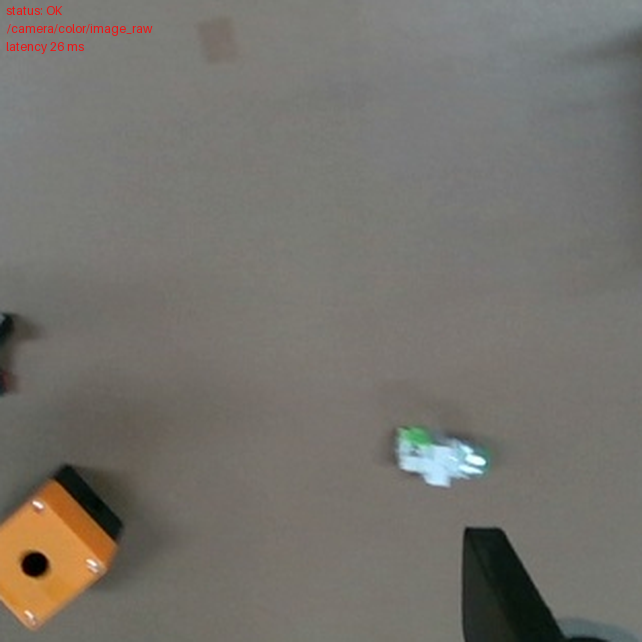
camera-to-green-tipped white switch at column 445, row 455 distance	58 centimetres
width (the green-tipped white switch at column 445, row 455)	4 centimetres
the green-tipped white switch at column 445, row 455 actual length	7 centimetres
